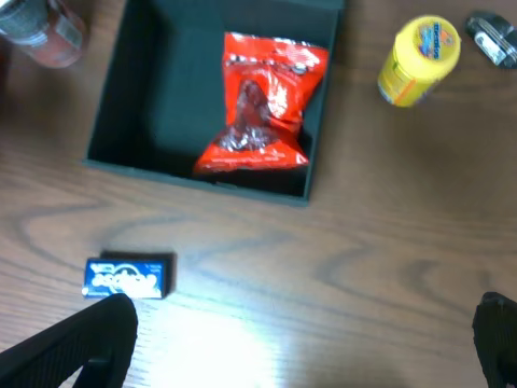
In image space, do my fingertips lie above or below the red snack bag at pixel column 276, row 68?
Below

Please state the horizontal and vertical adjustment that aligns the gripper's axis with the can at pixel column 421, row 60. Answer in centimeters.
10 centimetres right, 5 centimetres up

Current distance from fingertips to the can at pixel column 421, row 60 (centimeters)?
Roughly 27 centimetres

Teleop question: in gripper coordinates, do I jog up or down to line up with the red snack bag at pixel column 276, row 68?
Up

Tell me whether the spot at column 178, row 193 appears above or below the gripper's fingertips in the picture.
Above

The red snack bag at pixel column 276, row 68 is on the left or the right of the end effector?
Left

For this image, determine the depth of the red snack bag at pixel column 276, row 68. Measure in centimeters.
Roughly 35 centimetres

